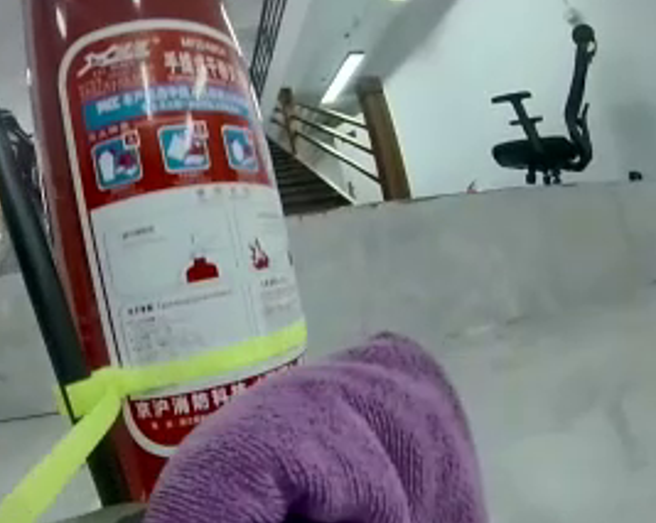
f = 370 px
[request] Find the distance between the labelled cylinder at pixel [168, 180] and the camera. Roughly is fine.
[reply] ~139 mm
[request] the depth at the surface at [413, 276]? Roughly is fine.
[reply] ~743 mm
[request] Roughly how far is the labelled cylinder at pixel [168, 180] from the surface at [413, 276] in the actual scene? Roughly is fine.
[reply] ~648 mm
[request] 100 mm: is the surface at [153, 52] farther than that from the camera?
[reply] yes
